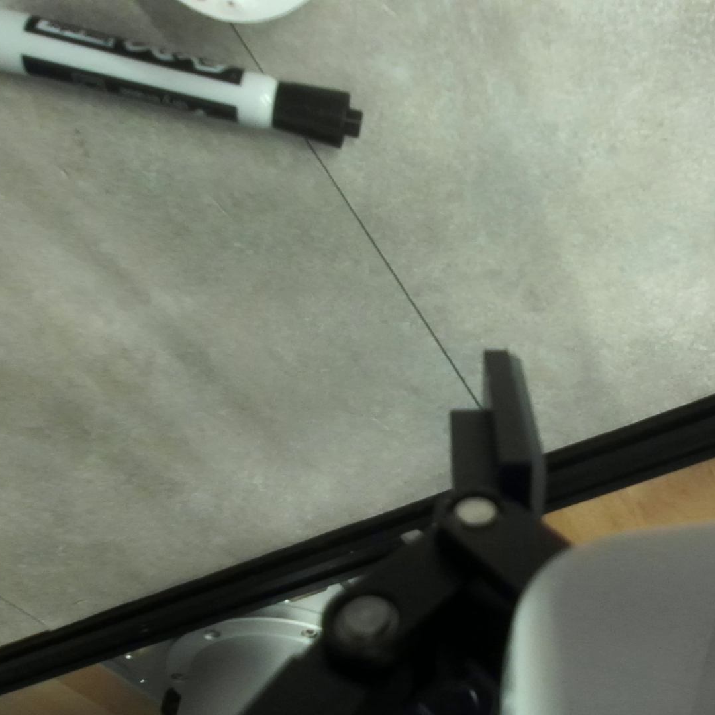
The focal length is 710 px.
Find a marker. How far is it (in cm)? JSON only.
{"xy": [10, 40], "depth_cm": 21.0}
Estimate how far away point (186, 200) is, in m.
0.258
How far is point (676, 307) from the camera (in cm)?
29.0
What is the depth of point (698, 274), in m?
0.282
